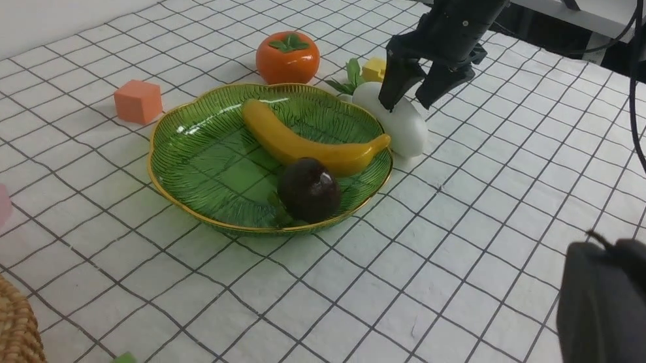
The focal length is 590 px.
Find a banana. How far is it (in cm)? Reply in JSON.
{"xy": [346, 158], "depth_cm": 60.6}
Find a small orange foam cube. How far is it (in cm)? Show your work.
Pixel: (137, 97)
Edges: (134, 122), (141, 81)
Size in pixels = sqrt((141 - 134)^2 + (122 - 81)^2) = 42 px
Actual size ≈ 4.8 cm
Distance from the camera = focal length * actual size / size in pixels = 590 * 4.8 / 42 = 67.4 cm
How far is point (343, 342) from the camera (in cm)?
49.3
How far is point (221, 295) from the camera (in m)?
0.515
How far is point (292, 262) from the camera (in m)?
0.558
